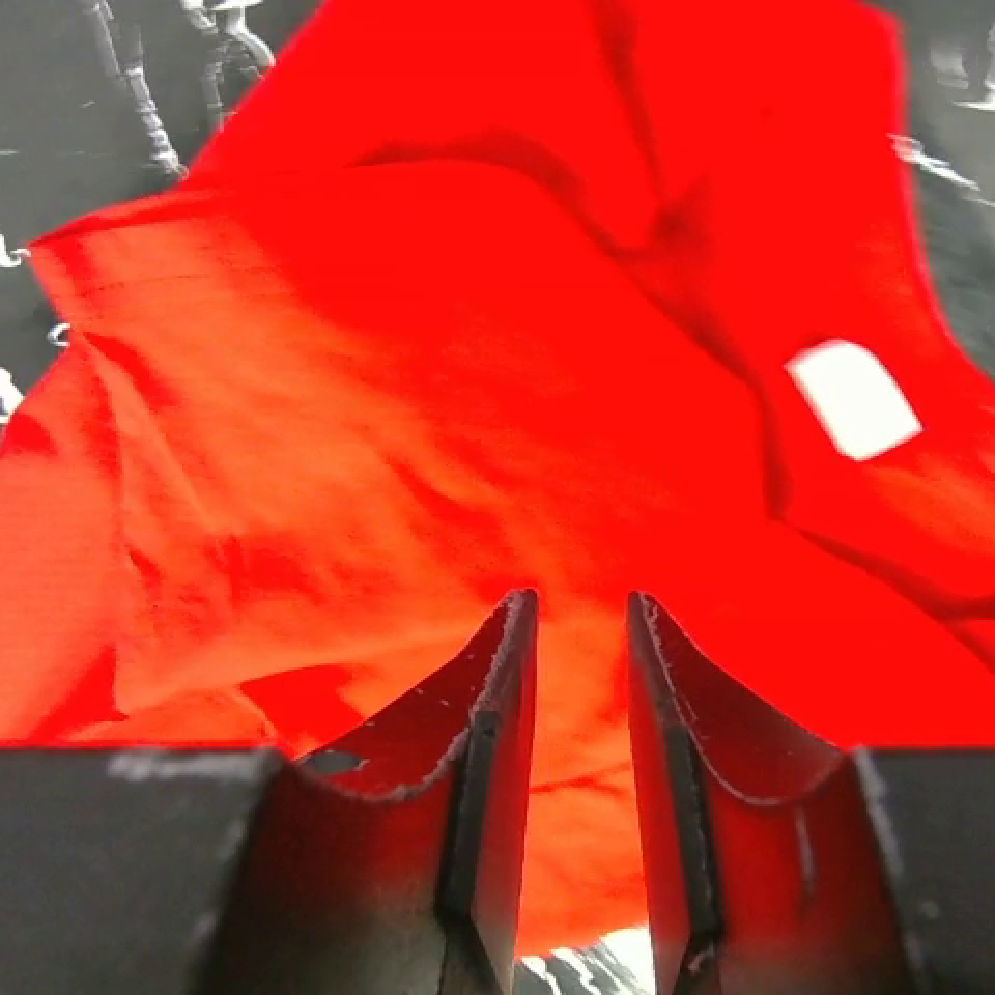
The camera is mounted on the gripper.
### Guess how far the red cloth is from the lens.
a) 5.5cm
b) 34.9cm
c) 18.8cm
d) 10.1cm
c

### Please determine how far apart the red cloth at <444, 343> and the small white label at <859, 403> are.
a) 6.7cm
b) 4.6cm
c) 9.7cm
c

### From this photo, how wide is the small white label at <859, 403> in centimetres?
1.8cm

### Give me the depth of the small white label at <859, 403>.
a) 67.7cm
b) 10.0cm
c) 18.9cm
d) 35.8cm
c

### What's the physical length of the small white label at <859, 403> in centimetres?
2.9cm

